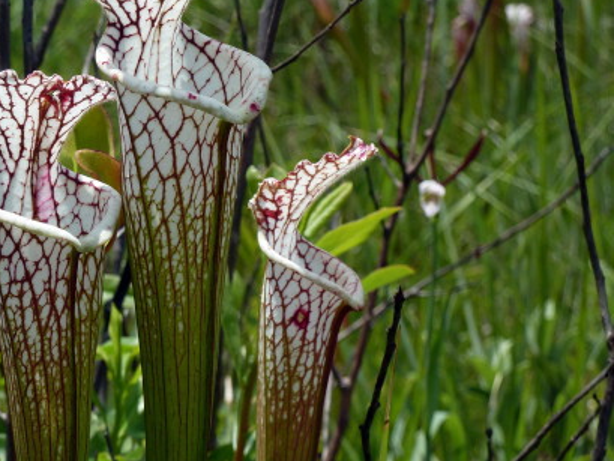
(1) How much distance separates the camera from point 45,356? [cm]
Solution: Approximately 50.1 centimetres
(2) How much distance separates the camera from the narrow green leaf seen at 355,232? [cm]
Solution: Approximately 64.8 centimetres
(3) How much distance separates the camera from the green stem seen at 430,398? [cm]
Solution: Approximately 72.6 centimetres
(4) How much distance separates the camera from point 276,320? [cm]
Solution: Approximately 52.4 centimetres
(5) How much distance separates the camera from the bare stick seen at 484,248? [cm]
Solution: Approximately 81.4 centimetres
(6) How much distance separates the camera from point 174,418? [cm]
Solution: Approximately 50.6 centimetres
